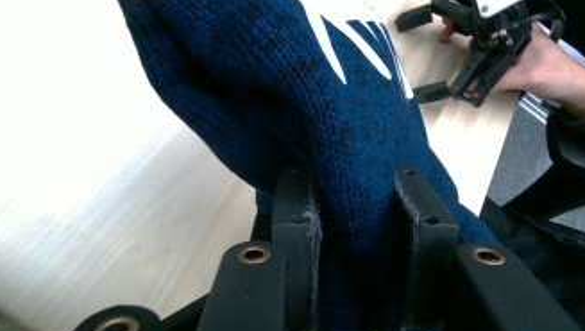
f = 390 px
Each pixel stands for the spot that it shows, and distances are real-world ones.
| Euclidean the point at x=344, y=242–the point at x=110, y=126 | 0.292 m |
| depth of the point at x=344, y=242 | 0.090 m |
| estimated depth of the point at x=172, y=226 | 0.314 m |
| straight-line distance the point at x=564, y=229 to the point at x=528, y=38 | 0.281 m |
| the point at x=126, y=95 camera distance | 0.340 m |
